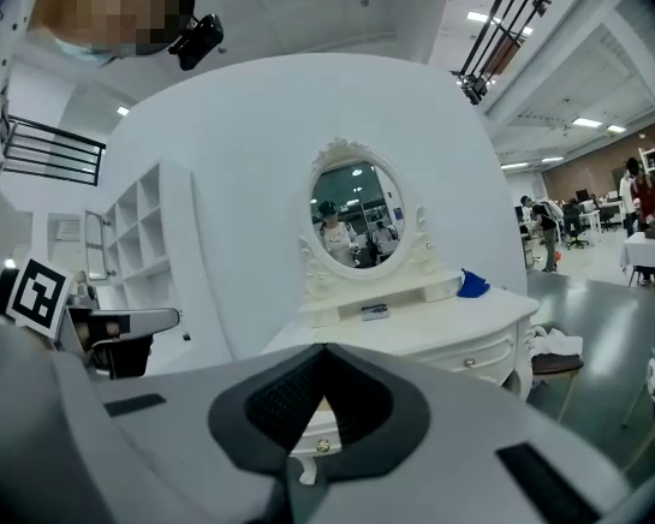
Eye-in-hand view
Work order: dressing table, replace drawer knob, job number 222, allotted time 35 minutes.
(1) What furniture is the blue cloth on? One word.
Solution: Vanity
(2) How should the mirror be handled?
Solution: Gently, without pressing the glass
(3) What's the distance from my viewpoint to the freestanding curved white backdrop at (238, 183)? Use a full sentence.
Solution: The estimated depth of the freestanding curved white backdrop at (238, 183) from the camera is 0.946 m.
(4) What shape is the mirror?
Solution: An upright oval
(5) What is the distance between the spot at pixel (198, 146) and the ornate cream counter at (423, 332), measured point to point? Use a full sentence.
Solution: The Euclidean distance from the spot at pixel (198, 146) to the ornate cream counter at (423, 332) measures 1.666 m.
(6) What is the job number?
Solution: The job number is 222.
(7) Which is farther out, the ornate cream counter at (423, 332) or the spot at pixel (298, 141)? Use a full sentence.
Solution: Between the ornate cream counter at (423, 332) and the spot at pixel (298, 141), the more distant from the lens is the spot at pixel (298, 141).
